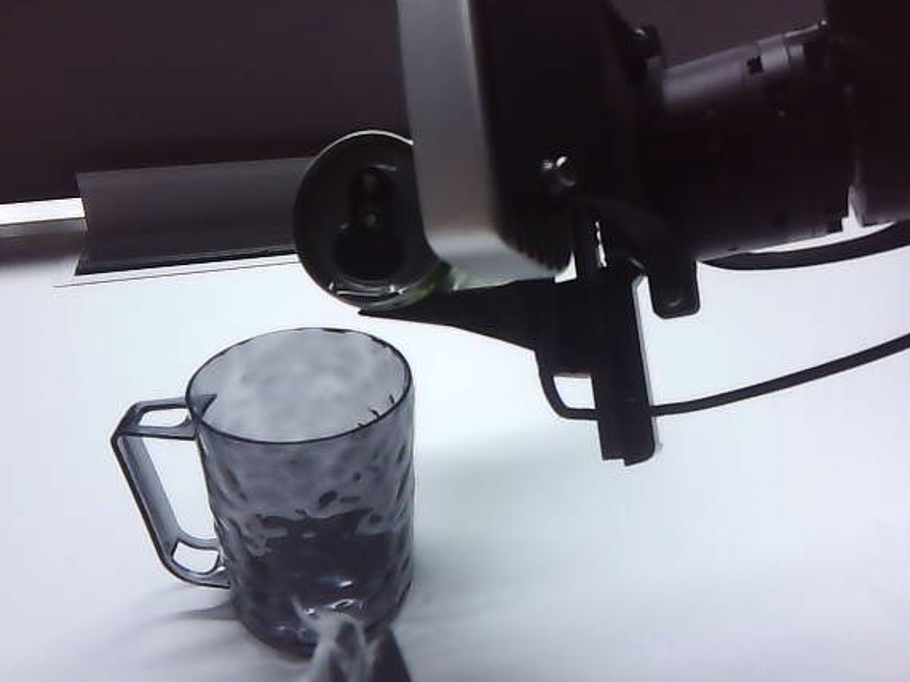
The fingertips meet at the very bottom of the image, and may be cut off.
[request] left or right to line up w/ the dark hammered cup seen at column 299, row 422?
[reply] left
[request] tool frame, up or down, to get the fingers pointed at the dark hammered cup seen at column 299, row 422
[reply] down
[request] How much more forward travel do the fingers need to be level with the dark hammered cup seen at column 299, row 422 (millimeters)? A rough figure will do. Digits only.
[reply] 183
